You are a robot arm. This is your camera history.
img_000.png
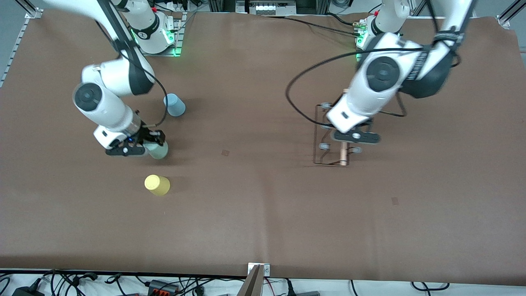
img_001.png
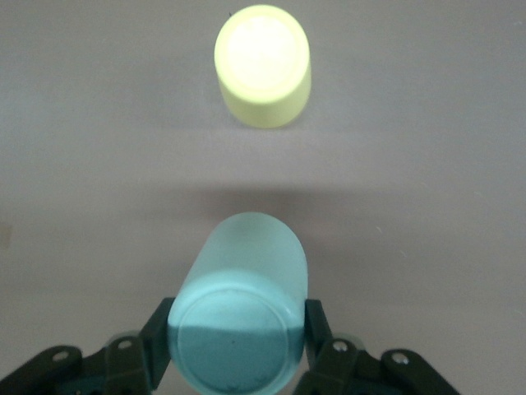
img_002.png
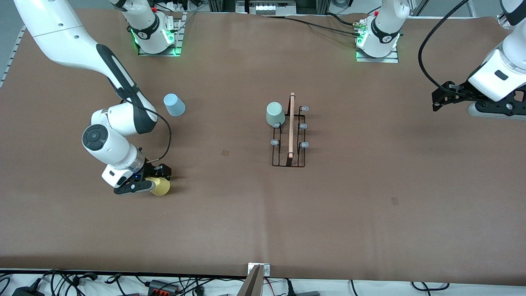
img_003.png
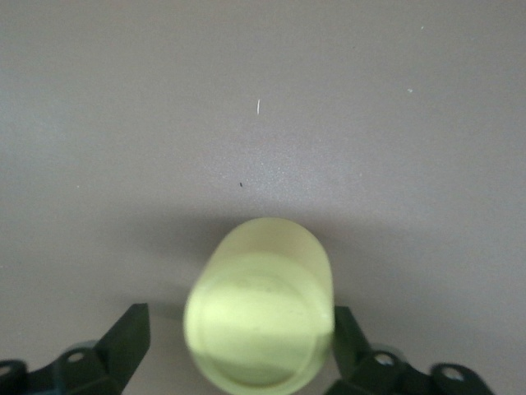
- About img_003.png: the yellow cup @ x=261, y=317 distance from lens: 11.6 cm
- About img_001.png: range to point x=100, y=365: 11.0 cm
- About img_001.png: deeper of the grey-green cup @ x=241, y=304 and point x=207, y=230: point x=207, y=230
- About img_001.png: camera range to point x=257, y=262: 13.9 cm
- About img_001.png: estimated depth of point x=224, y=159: 27.9 cm
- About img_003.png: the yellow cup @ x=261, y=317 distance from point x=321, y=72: 15.2 cm
